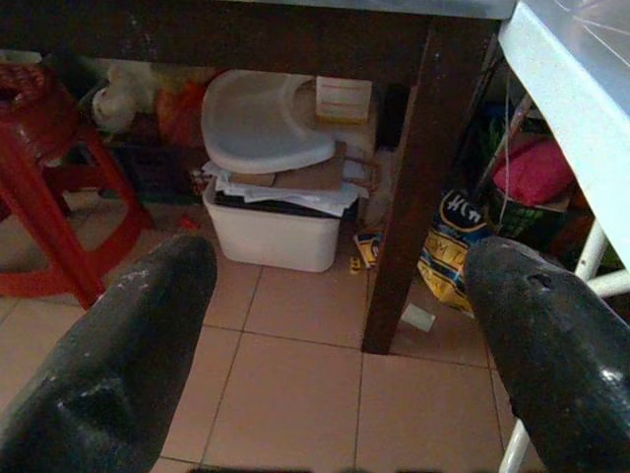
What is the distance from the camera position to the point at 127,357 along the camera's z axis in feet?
0.195

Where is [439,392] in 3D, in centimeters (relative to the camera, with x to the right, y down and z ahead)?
(25.0, 32.0, 81.1)

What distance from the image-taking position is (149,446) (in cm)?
6.7

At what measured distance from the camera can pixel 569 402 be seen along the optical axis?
62mm

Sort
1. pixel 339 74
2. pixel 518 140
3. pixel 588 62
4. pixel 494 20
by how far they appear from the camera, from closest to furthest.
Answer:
pixel 588 62 < pixel 494 20 < pixel 339 74 < pixel 518 140

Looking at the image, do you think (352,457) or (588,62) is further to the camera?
(352,457)

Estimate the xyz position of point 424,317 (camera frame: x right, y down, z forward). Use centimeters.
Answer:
(24.6, 18.7, 91.3)

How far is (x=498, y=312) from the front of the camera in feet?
0.273

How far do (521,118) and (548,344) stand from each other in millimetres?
839

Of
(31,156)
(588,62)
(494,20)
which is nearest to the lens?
(588,62)

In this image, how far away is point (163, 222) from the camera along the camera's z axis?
104.1cm

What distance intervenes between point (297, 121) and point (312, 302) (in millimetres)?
416

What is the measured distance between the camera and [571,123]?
0.765 ft

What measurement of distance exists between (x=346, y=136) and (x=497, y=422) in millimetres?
681

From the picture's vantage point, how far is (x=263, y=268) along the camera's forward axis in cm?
98.7

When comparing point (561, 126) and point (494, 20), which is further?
point (494, 20)

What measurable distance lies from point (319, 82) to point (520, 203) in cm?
51.8

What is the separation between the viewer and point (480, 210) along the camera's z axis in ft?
2.853

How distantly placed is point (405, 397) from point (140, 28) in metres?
0.765

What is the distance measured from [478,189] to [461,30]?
631 mm

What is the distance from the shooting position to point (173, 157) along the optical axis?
1.005 metres

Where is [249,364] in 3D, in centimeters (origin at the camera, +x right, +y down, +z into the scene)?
(-14.4, 26.9, 83.8)
